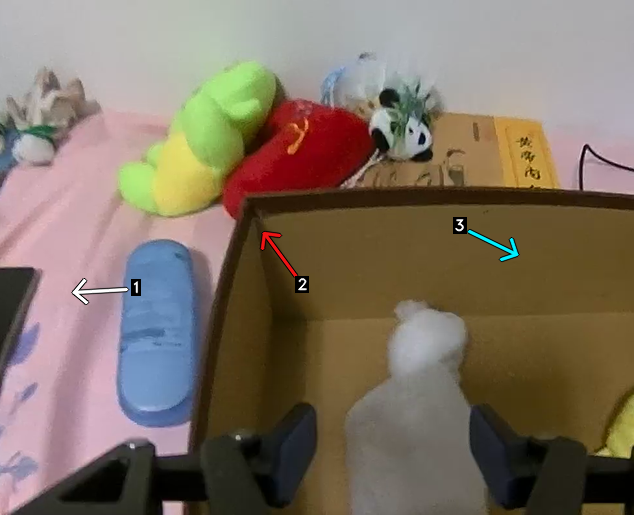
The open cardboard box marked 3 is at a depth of 272 mm.
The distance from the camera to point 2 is 269 mm.
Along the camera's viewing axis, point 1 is 370 mm out.
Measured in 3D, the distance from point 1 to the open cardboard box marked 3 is 341 mm.
